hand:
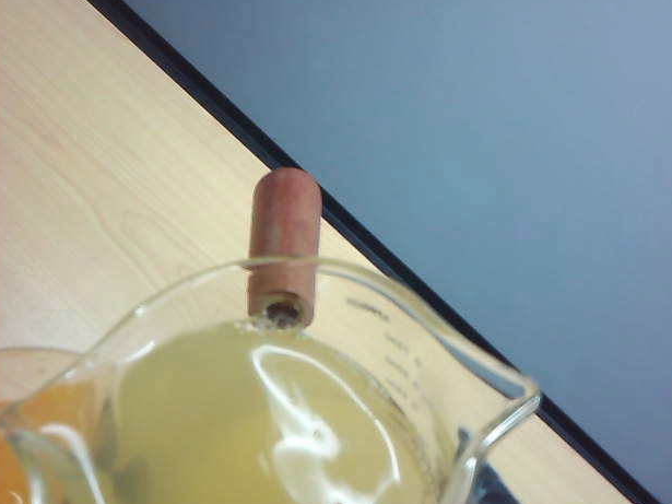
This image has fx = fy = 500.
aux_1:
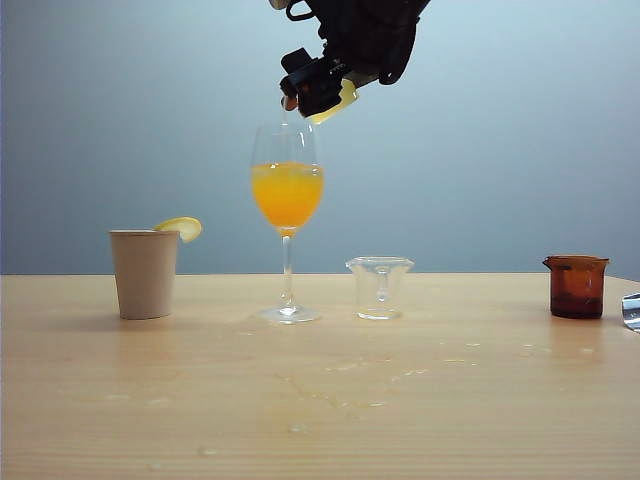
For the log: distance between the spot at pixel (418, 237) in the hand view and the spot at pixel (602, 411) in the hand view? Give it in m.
0.93 m
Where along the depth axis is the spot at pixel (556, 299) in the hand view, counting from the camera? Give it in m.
1.70 m
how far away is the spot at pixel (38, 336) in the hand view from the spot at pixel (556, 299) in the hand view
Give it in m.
1.67 m
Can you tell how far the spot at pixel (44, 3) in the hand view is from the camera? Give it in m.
0.56 m
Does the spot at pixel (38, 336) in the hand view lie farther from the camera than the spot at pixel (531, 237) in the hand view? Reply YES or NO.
NO
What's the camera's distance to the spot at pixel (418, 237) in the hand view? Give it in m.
1.83 m
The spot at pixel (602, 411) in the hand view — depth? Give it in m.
1.83 m
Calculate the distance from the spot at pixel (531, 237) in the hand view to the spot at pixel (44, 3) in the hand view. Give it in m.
1.46 m
